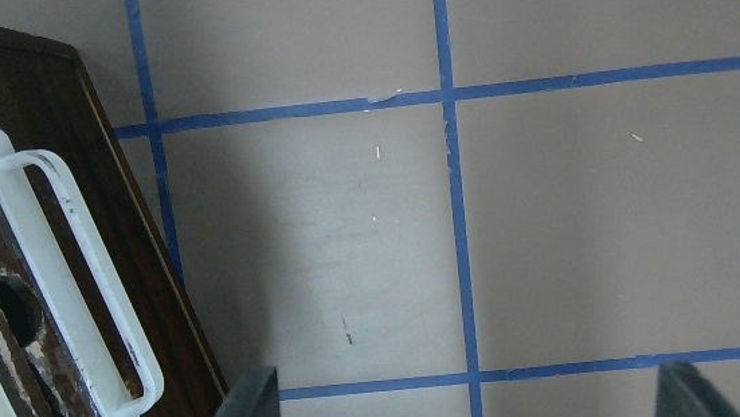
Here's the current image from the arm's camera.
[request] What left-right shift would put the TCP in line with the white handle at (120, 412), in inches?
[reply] left: 7.6 inches
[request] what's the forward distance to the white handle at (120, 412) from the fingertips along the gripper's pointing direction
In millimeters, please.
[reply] 186 millimeters
